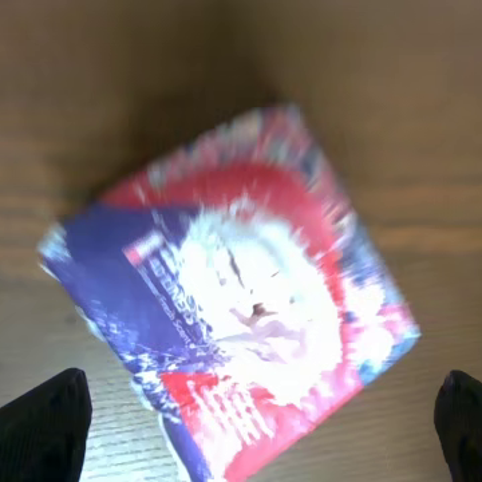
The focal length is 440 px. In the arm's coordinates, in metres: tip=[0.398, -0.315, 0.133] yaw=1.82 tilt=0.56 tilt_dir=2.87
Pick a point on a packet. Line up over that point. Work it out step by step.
Packet: pixel (229, 308)
Where the gripper would land: (201, 335)
Offset right in the picture ≈ 0.011 m
Offset up in the picture ≈ 0.010 m
Picture right, in the arm's axes = (cos(yaw), sin(yaw)) = (cos(1.82), sin(1.82)) = (-0.247, 0.969)
Picture up, in the arm's axes = (-sin(yaw), cos(yaw)) = (-0.969, -0.247)
Move = offset right × picture right + offset up × picture up = 0.011 × (-0.247, 0.969) + 0.010 × (-0.969, -0.247) = (-0.012, 0.008) m
Target = tip + move = (0.398, -0.315) + (-0.012, 0.008) = (0.386, -0.307) m
Distance to move = √((-0.012)² + 0.008²) = 0.014 m
Lined up before moving (within 0.02 m)? 0.014 < 0.02, so yes
